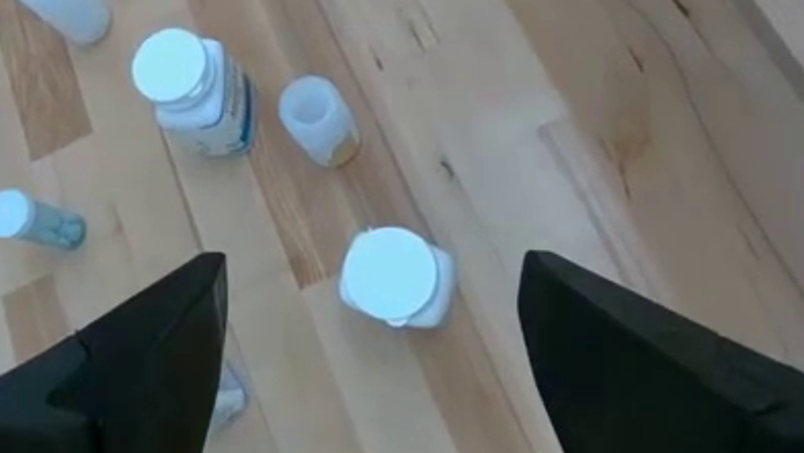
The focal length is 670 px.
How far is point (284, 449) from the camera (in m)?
0.353
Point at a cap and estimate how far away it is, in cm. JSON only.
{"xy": [392, 275], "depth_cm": 28.0}
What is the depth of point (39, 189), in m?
0.425
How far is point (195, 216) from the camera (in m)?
0.397
